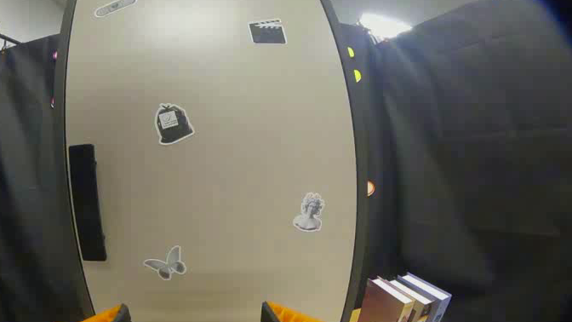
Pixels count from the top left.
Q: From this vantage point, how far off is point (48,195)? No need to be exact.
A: It's roughly 644mm from the lens.
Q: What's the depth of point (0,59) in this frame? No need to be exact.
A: Roughly 638mm from the viewpoint.
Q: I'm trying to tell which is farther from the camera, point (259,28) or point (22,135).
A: I'd go with point (22,135).
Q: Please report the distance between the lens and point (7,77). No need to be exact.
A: 645mm or so.
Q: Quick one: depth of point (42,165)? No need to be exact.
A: Its depth is about 660mm.
